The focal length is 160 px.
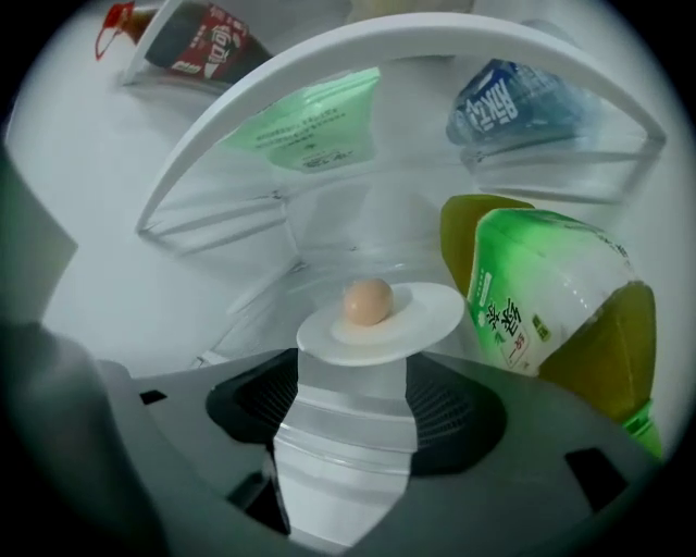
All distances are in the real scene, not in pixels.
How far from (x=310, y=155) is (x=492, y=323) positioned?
0.606 ft

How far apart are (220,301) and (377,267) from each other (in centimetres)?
26.5

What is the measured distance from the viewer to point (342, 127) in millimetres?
83

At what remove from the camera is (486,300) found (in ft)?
0.323

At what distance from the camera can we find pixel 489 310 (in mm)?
93

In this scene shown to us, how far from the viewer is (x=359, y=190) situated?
28.6 cm

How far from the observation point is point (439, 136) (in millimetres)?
206

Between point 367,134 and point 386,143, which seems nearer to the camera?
point 367,134

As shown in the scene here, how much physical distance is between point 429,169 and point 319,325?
0.298m

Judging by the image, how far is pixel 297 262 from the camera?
36.7 cm

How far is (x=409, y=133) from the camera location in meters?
0.218

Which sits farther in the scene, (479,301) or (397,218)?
(397,218)

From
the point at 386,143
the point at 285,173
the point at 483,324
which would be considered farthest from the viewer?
the point at 285,173

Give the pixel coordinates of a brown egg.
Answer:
[368, 302]

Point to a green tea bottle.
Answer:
(544,305)

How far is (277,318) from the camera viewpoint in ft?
0.845

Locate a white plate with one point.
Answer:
(385, 325)

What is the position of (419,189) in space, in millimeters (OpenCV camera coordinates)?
(122, -152, 260)

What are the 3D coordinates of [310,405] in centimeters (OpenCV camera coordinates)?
(-3.1, 10.0, 10.6)

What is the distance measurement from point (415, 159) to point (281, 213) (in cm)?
28.4
